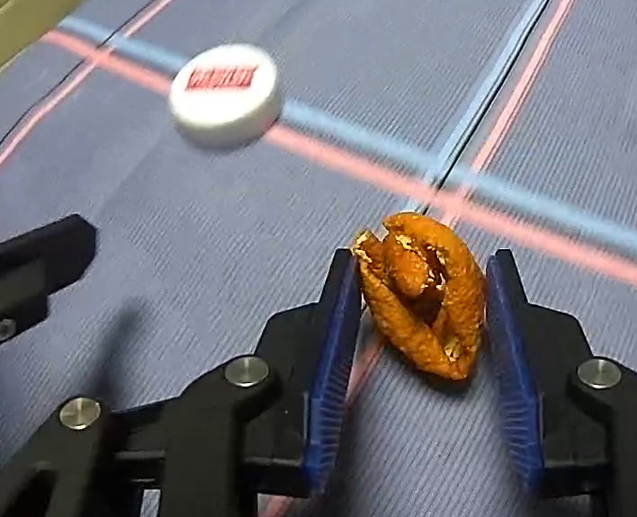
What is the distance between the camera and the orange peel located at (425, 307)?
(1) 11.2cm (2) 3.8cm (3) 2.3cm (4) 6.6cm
1

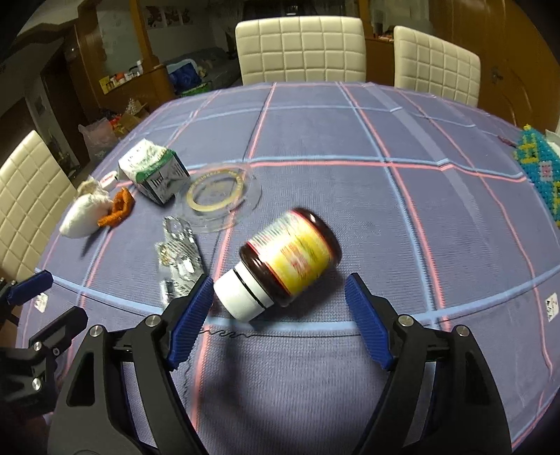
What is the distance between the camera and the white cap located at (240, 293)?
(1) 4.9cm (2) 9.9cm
2

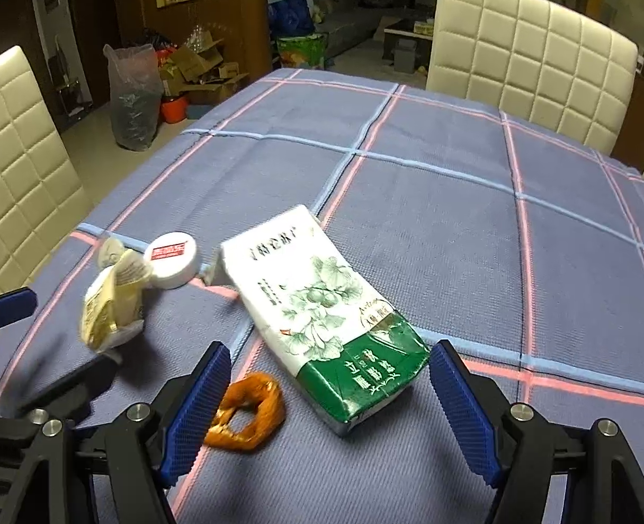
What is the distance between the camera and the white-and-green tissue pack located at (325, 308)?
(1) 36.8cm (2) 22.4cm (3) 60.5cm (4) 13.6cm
4

